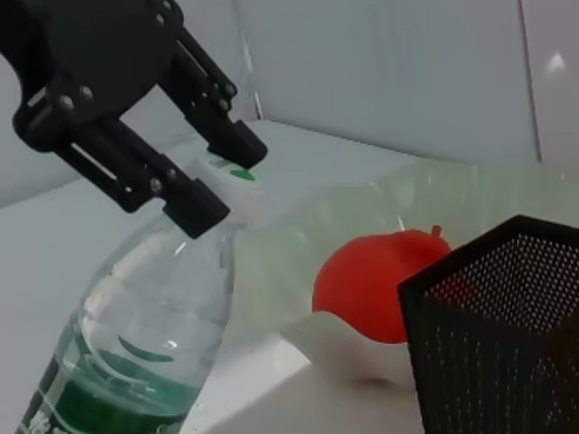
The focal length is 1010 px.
- Which object lies further away from the lens, the fruit plate located at (309, 247) or the spot at pixel (513, 338)?
- the fruit plate located at (309, 247)
- Let me know how far beyond the spot at pixel (508, 413) the spot at pixel (262, 247) sits along the viewing direction. Answer in cm. A rough figure will do. Spell it out.
- twenty-five centimetres
- How far into the scene is the spot at pixel (112, 276), counting from the camera, in cm? A rough figure will do. Spell it out.
- forty centimetres
